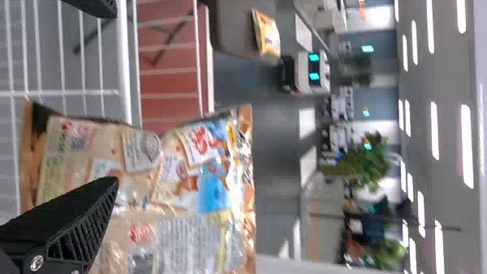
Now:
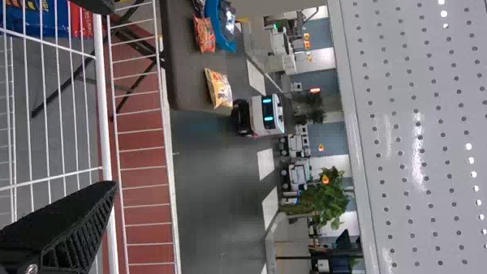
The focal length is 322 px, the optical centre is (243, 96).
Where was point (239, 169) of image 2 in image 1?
[279, 125]
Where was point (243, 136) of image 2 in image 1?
[286, 93]
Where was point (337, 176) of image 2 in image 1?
[380, 142]
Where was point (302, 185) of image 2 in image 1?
[342, 147]
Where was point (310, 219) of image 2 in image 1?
[347, 181]
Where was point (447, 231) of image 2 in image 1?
out of view
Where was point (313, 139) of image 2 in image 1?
[358, 103]
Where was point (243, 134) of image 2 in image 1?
[287, 90]
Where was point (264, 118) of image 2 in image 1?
[309, 76]
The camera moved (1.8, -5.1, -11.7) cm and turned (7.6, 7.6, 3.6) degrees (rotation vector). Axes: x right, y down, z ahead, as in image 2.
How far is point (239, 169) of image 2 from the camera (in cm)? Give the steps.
Match in image 1: (279, 125)
Lens distortion: small
Without the rotation = (279, 125) rotated by (-7.6, -7.6, -3.6) degrees = (240, 168)
Disparity in x = 240 - 239 = 1 px, too small to triangulate
Estimated depth ≈ 473.9 cm
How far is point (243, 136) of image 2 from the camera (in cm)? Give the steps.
Match in image 1: (286, 93)
Lens distortion: small
Without the rotation = (286, 93) rotated by (-7.6, -7.6, -3.6) degrees = (244, 134)
Disparity in y = 134 - 136 = -2 px, too small to triangulate
Estimated depth ≈ 516.0 cm
